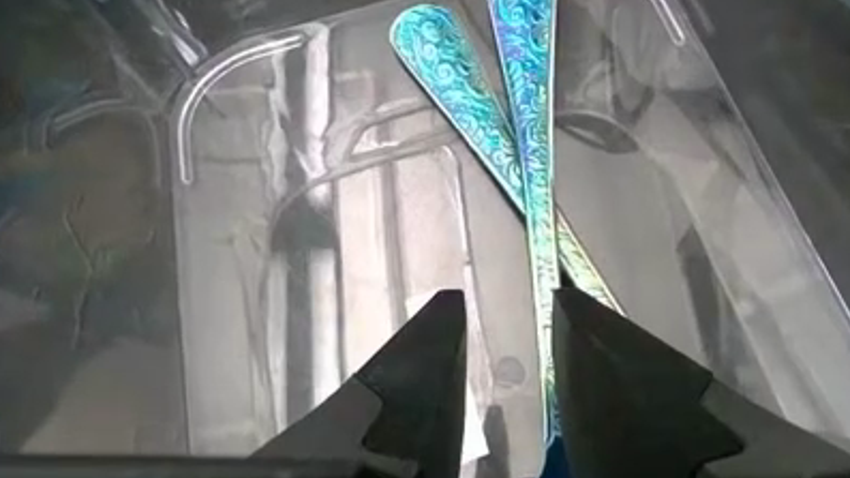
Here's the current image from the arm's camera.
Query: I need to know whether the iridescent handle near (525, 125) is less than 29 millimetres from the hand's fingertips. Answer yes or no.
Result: no
